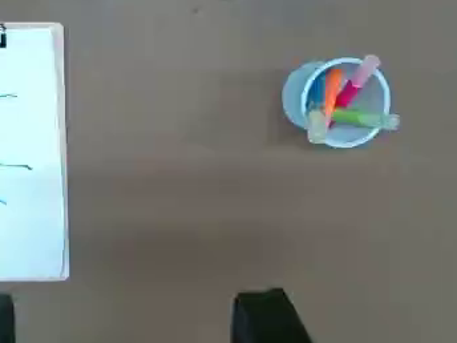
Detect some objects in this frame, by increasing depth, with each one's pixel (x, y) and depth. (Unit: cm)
1. pink marker: [371, 63]; 50.6 cm
2. orange marker: [335, 77]; 51.4 cm
3. green marker: [356, 117]; 52.4 cm
4. light blue cup: [375, 96]; 53.1 cm

